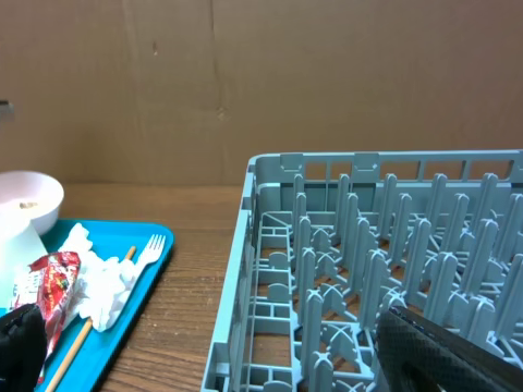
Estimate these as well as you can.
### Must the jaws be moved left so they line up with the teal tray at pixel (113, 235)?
yes

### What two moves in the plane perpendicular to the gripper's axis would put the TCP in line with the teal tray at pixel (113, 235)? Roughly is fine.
14cm to the left, then 19cm down

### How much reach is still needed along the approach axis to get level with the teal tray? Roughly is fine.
36cm

